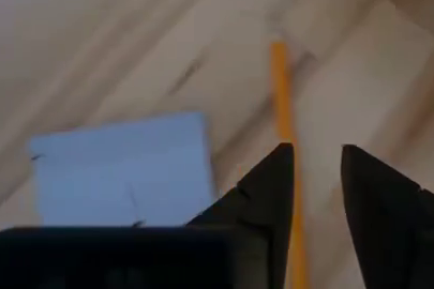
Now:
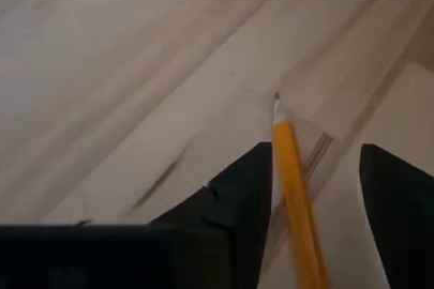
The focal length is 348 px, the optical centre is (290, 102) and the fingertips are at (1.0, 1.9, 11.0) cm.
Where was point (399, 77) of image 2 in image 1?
[373, 9]
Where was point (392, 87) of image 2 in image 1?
[366, 17]
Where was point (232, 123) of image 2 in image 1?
[240, 38]
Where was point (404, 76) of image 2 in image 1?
[376, 9]
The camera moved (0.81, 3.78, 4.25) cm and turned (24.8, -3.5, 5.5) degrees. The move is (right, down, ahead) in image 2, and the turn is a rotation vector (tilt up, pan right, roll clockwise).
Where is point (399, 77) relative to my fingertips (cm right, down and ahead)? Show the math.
Match in image 1: (373, 9)
Lens distortion: small
Corrected for the turn = (373, 9) rotated by (-24.8, 3.5, -5.5) degrees = (392, 153)
Parallax in y = 153 - 77 = 76 px
Pixels from centre = 153 - 102 = 51 px
Depth = (focal length * move down - pixels from centre * move ahead) / parallax = (348 * 3.78 - 51 * 4.25) / 76 = (1315.44 - 216.75) / 76 = 1098.69 / 76 = 14.5 cm
Right of the camera = (x - centre x) * depth / focal length = (399 - 290) * 14.5 / 348 = 4.5 cm
Down from the camera = (y - centre y) * depth / focal length = (77 - 102) * 14.5 / 348 = -1.0 cm
From the fingertips = (right, down, depth) - fingertips = (4.5, -1.0, 14.5) - (1.0, 1.9, 11.0) = (3.5, -2.9, 3.5) cm
Would the fingertips close on that exact spot? no
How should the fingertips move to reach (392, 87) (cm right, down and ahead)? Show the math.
Match in image 1: (366, 17)
Lens distortion: small
Corrected for the turn = (366, 17) rotated by (-24.8, 3.5, -5.5) degrees = (386, 162)
Parallax in y = 162 - 87 = 75 px
Pixels from centre = 162 - 102 = 60 px
Depth = (focal length * move down - pixels from centre * move ahead) / parallax = (348 * 3.78 - 60 * 4.25) / 75 = (1315.44 - 255) / 75 = 1060.44 / 75 = 14.1 cm
Right of the camera = (x - centre x) * depth / focal length = (392 - 290) * 14.1 / 348 = 4.1 cm
Down from the camera = (y - centre y) * depth / focal length = (87 - 102) * 14.1 / 348 = -0.6 cm
From the fingertips = (right, down, depth) - fingertips = (4.1, -0.6, 14.1) - (1.0, 1.9, 11.0) = (3.1, -2.5, 3.1) cm
Would the fingertips close on that exact spot? no
